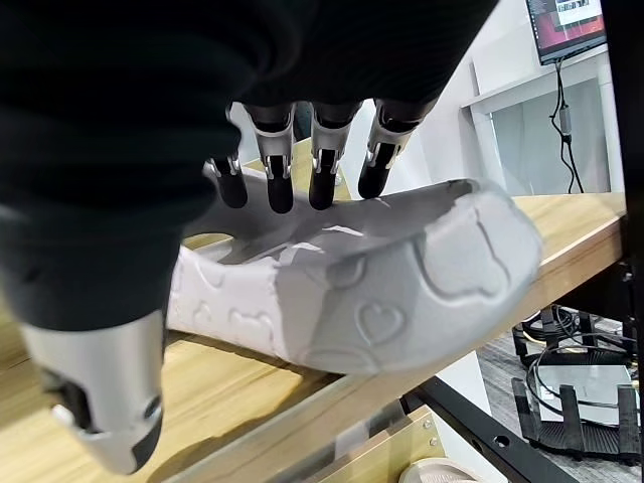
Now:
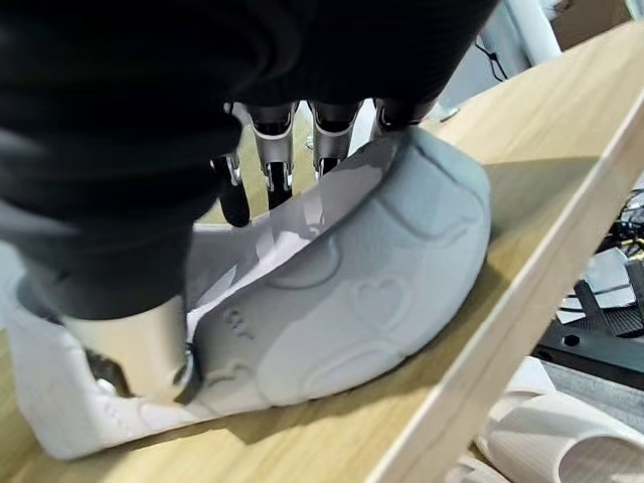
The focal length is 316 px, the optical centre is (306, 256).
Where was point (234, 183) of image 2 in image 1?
[233, 174]
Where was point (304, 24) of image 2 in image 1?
on the gripper
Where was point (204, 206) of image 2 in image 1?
on the gripper
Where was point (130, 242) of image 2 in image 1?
on the gripper
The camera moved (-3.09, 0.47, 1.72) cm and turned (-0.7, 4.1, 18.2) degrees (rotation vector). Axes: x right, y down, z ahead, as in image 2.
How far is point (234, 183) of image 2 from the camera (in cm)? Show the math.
Same point in image 1: (233, 174)
Lens distortion: small
Corrected for the turn = (233, 174) rotated by (0.7, -4.1, -18.2) degrees = (186, 199)
Shift in x = 186 − 234 = -48 px
Pixels from centre = 186 − 306 = -120 px
Depth = (focal length × move right − pixels from centre × move ahead) ÷ shift = (316 × (-3.09) − (-120) × 1.72) ÷ (-48) = (-976.44 − (-206.4)) ÷ (-48) = -770.04 ÷ (-48) = 16.0 cm
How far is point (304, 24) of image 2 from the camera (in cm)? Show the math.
Same point in image 1: it moves with the camera, so can't triangulate
Depth ≈ 5.5 cm
